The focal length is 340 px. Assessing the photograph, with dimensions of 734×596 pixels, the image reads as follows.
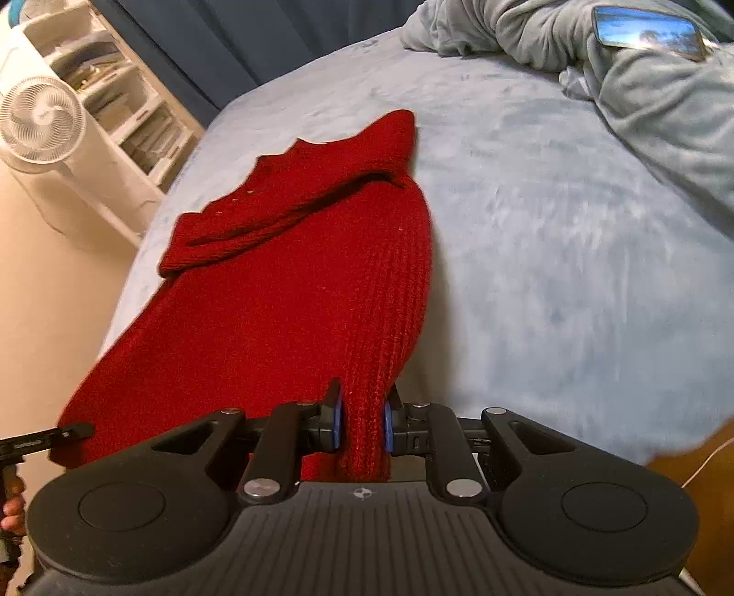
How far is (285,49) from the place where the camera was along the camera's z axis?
104.8cm

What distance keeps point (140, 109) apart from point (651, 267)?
1605 millimetres

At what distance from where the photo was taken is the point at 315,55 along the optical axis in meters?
1.090

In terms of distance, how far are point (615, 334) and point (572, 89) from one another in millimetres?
417

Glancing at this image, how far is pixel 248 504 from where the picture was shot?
0.175 ft

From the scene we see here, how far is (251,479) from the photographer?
0.059 m

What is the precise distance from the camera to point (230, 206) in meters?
0.520

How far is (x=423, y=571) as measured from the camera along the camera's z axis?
0.126ft

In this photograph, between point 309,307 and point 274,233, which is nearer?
point 309,307

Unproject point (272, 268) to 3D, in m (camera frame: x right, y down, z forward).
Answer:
(-0.113, -0.049, 0.394)

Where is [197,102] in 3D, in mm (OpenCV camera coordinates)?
(-748, -912, 1178)

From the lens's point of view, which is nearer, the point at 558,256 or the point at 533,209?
the point at 558,256

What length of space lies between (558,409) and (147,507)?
25.8cm

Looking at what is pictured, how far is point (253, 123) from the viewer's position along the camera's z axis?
90.7 cm

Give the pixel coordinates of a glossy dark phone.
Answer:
(648, 31)

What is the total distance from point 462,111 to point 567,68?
206 millimetres

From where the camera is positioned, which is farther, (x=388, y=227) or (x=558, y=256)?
(x=388, y=227)

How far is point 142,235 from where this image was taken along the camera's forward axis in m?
1.114
